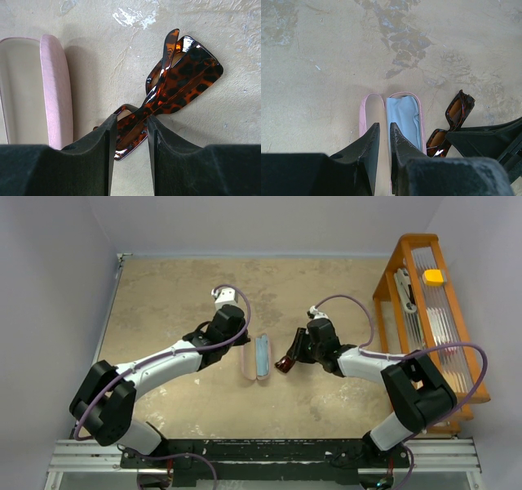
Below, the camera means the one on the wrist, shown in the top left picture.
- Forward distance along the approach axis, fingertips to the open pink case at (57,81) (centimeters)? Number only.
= 2.7
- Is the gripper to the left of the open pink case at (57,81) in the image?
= No
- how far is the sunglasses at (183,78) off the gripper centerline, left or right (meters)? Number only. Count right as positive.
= 0.043
